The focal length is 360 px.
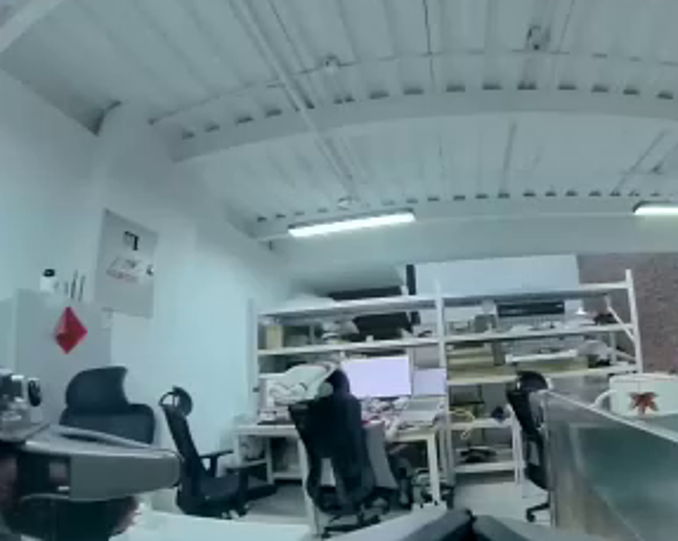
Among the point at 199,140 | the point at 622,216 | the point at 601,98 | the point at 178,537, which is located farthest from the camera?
the point at 622,216

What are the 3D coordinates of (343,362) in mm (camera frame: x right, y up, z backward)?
(20, -787, -3096)

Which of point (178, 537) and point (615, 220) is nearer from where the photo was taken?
point (178, 537)

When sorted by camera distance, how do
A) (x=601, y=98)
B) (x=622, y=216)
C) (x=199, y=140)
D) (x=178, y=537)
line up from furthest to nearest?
(x=622, y=216)
(x=199, y=140)
(x=601, y=98)
(x=178, y=537)

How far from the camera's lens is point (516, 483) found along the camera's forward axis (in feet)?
8.25

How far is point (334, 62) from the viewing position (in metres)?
2.10

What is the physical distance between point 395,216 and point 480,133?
0.97 metres

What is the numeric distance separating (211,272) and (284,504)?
2.12 meters

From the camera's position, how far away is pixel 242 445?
10.263 feet

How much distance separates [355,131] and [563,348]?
2677 mm

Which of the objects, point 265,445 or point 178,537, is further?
point 265,445

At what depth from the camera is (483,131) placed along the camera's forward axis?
2544 mm

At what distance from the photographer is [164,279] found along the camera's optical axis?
265.3 cm

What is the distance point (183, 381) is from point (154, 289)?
0.69m

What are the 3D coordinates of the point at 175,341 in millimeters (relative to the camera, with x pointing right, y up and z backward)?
(-1209, -475, -2680)

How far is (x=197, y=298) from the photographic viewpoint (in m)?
3.00

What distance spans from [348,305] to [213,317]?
1.25 meters

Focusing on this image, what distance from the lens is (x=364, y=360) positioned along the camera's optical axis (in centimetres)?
304.4

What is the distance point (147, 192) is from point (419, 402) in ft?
8.10

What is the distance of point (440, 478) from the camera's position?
2710 millimetres

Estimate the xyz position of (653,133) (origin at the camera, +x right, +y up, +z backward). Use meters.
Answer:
(2.322, 1.241, -2.083)

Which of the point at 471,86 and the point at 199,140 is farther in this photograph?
the point at 199,140

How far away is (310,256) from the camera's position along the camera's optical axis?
456.6 cm
